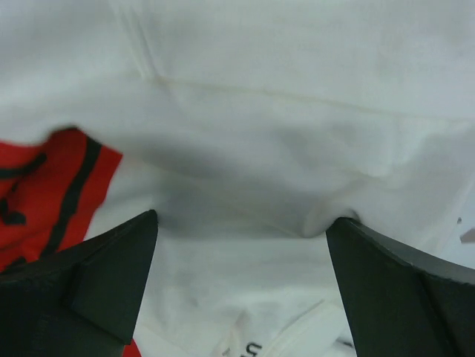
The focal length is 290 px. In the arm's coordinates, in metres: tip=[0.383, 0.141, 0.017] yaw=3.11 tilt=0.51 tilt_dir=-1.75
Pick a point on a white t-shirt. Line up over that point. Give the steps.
White t-shirt: at (264, 119)
Going straight down, the gripper lands at: (240, 217)
Gap right in the image ≈ 0.009 m
Gap up in the image ≈ 0.050 m
Image right, in the arm's axes = (cos(yaw), sin(yaw)) = (cos(3.11), sin(3.11)) = (-1.000, 0.032)
Image up, in the arm's axes = (-sin(yaw), cos(yaw)) = (-0.032, -1.000)
Move = gap right * image right + gap up * image up = 0.009 * (-1.000, 0.032) + 0.050 * (-0.032, -1.000) = (-0.011, -0.050) m
Target = tip + move = (0.383, 0.141) + (-0.011, -0.050) = (0.372, 0.091) m
Length of the move = sqrt((-0.011)^2 + (-0.050)^2) = 0.051 m
Lined up before the move (within 0.02 m)? 0.051 >= 0.02, so no
